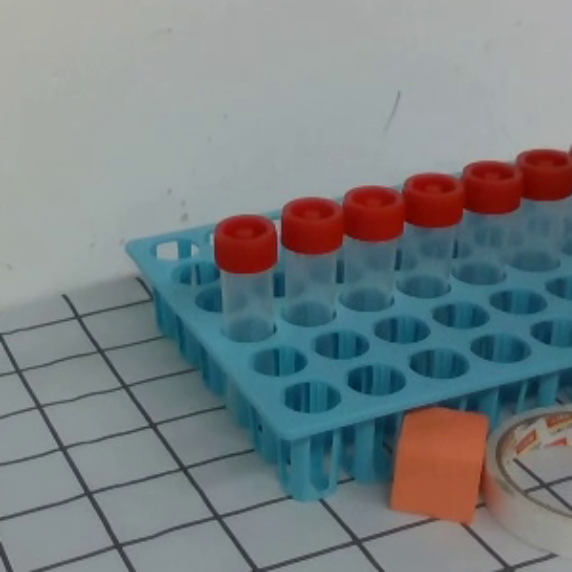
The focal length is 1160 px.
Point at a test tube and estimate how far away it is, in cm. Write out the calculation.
Position in the image: (245, 242)
Opposite edges: (245, 217), (245, 341)
Apparent size = 341 - 217 = 124 px
True size ≈ 5.8 cm
Distance = focal length × true size / apparent size = 1160 × 5.8 / 124 = 54.3 cm
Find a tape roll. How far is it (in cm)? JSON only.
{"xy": [565, 425], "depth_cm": 54.4}
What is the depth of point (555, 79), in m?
0.759
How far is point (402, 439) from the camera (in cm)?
49.5
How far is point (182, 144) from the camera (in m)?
0.666
